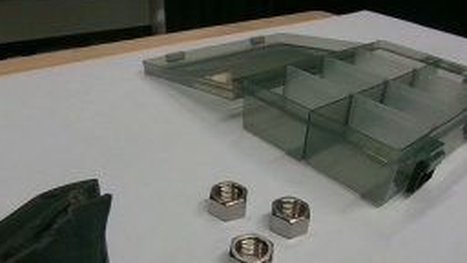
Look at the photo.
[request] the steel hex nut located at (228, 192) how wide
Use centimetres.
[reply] Width-wise, the steel hex nut located at (228, 192) comes in at 2.0 cm.
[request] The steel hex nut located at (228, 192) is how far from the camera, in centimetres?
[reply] The steel hex nut located at (228, 192) has a depth from the camera of 23.2 cm.
